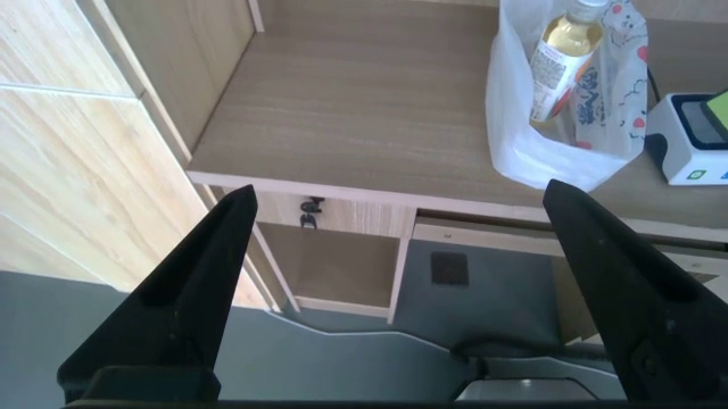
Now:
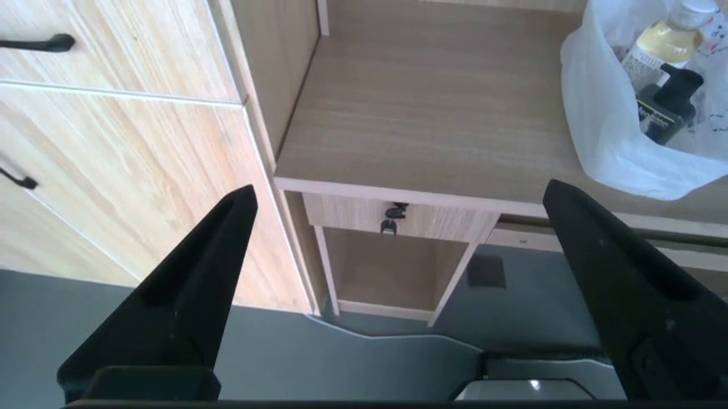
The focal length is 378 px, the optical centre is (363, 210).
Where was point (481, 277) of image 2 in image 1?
[444, 275]
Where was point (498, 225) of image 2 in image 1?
[419, 220]
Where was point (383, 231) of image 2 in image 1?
[304, 225]
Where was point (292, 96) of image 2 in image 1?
[214, 91]
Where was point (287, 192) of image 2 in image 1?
[210, 187]
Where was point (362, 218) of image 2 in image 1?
[285, 213]
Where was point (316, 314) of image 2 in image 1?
[276, 310]
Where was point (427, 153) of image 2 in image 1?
[341, 148]
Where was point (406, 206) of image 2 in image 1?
[322, 200]
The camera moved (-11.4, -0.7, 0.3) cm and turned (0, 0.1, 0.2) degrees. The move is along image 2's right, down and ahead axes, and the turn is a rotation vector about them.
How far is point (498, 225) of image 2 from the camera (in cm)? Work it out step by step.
In image 1: (419, 220)
Lens distortion: small
Corrected for the turn = (419, 220) rotated by (0, -0.1, -0.2) degrees = (418, 220)
Disparity in x = 418 − 498 = -80 px
Pixels from centre = 418 − 363 = 55 px
Depth = (focal length × move right − pixels from centre × move ahead) ÷ disparity = (378 × (-11.4) − 55 × 0.3) ÷ (-80) = (-4309.2 − 16.5) ÷ (-80) = -4325.7 ÷ (-80) = 54.1 cm
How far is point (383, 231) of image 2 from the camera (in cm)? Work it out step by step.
In image 1: (304, 225)
Lens distortion: small
Corrected for the turn = (304, 225) rotated by (0, -0.1, -0.2) degrees = (303, 225)
Disparity in x = 303 − 383 = -80 px
Pixels from centre = 303 − 363 = -60 px
Depth = (focal length × move right − pixels from centre × move ahead) ÷ disparity = (378 × (-11.4) − (-60) × 0.3) ÷ (-80) = (-4309.2 − (-18)) ÷ (-80) = -4291.2 ÷ (-80) = 53.6 cm
